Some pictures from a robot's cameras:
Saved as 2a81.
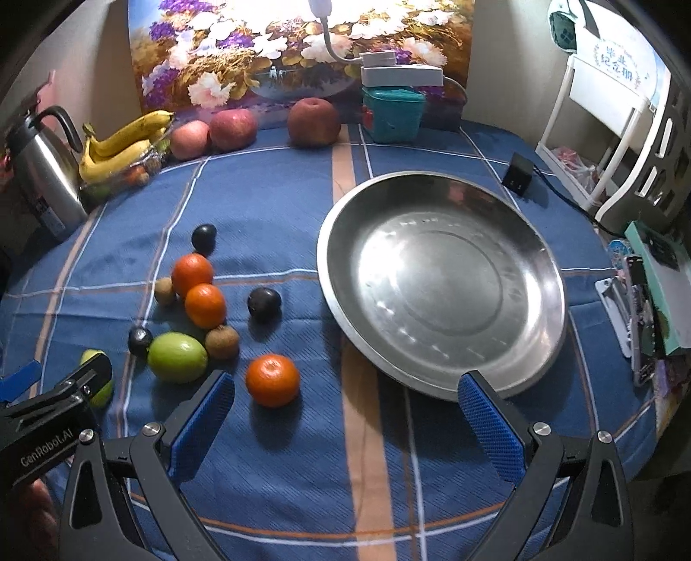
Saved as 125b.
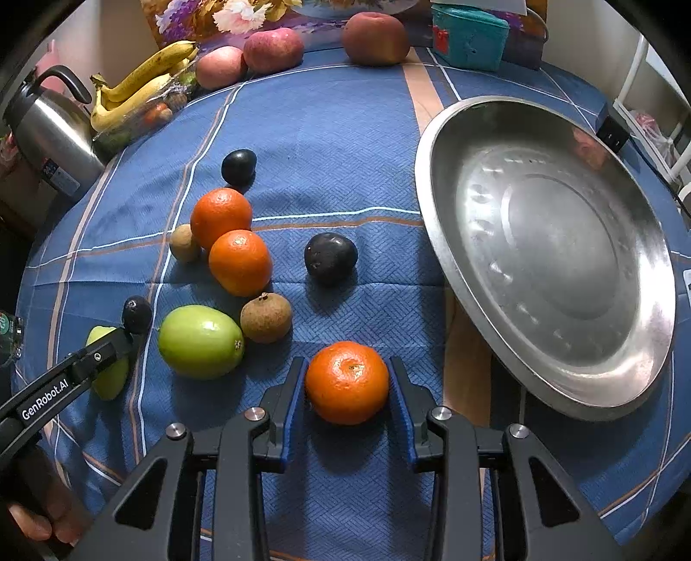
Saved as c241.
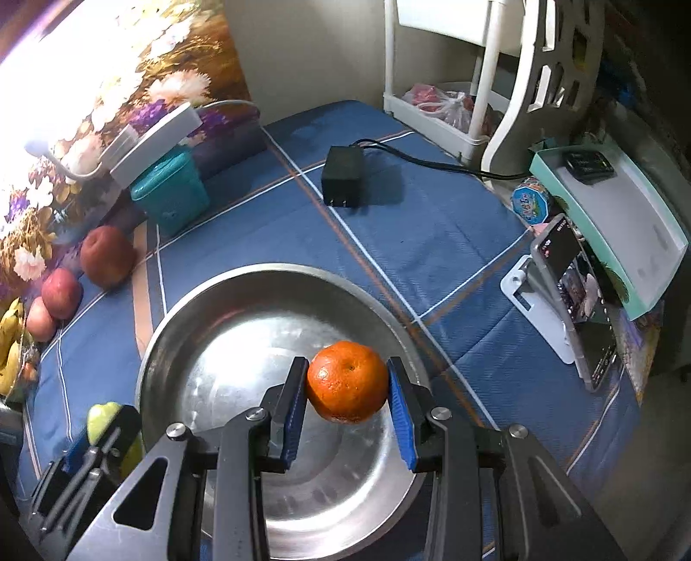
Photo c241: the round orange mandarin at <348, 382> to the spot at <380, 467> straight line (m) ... 0.110
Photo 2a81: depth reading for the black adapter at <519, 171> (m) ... 0.270
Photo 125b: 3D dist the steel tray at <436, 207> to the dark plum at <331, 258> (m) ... 0.055
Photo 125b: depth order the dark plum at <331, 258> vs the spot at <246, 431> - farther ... dark plum at <331, 258>
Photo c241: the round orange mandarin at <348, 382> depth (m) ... 0.096
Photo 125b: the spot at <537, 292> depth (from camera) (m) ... 0.122
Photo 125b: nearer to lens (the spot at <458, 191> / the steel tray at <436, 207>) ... steel tray at <436, 207>
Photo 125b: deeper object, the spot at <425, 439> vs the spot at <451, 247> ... spot at <451, 247>
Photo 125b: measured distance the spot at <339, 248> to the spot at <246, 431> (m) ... 0.089
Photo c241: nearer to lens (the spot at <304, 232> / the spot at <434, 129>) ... spot at <304, 232>
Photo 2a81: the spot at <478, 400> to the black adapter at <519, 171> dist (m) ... 0.333
